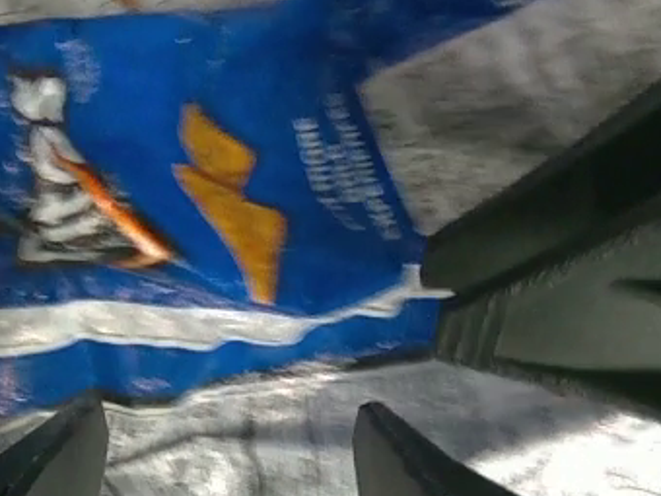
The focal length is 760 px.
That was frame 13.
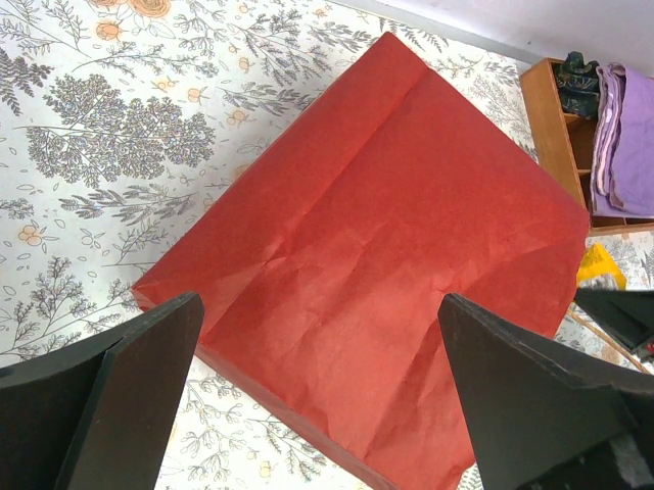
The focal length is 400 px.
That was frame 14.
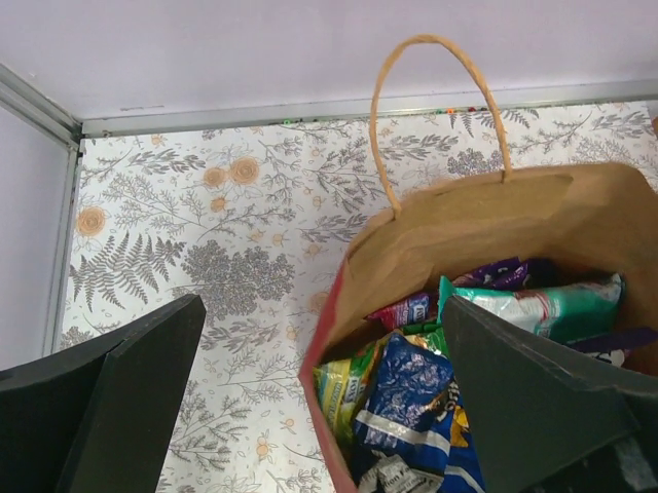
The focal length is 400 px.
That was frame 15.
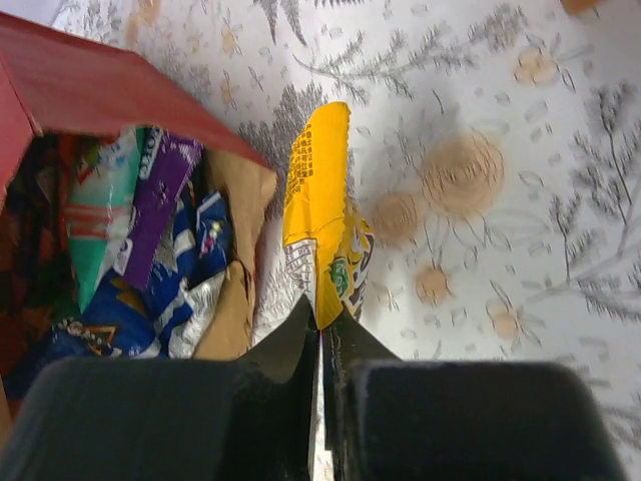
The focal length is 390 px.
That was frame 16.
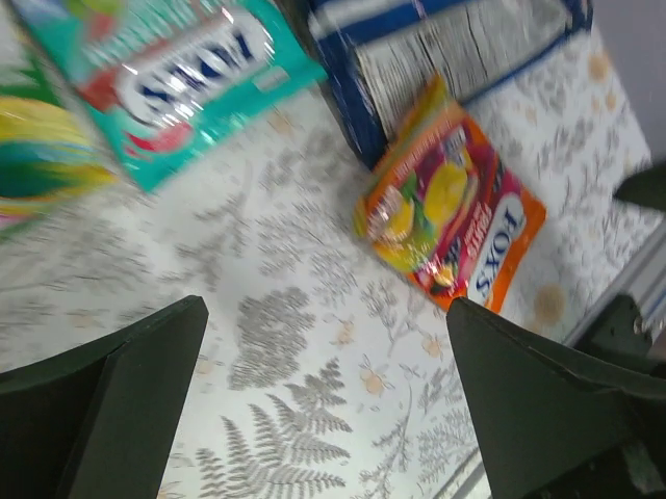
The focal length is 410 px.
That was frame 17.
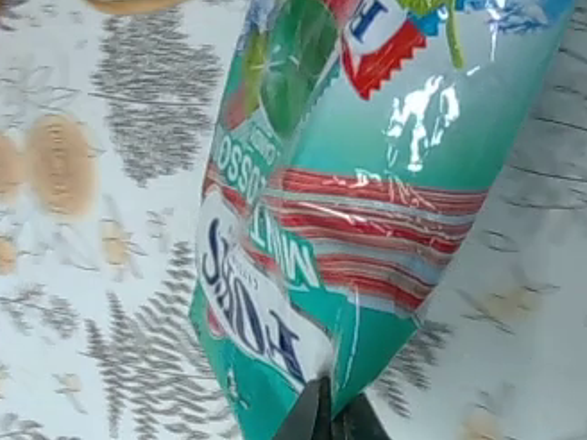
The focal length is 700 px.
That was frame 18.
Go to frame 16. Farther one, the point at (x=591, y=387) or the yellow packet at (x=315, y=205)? The point at (x=591, y=387) is further.
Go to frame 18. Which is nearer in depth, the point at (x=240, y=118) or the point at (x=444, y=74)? The point at (x=444, y=74) is closer to the camera.
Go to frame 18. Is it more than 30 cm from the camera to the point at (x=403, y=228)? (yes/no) no
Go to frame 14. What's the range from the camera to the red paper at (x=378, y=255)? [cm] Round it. 29 cm.
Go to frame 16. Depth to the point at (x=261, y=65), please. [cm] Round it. I'd say 26 cm.
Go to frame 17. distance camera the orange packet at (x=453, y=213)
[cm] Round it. Roughly 29 cm.
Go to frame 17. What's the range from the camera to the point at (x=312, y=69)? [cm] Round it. Depth: 26 cm.
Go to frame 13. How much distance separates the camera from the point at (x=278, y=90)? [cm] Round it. 20 cm, roughly.
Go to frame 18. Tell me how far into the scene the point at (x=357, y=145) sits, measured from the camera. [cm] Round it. Roughly 12 cm from the viewpoint.
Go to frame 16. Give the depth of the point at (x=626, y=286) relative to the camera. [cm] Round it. The point at (x=626, y=286) sits about 15 cm away.
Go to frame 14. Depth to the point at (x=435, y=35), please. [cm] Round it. Close to 55 cm.
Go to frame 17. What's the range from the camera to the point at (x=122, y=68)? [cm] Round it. About 22 cm from the camera.
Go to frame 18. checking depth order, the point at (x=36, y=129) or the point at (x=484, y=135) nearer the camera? The point at (x=484, y=135), it seems.
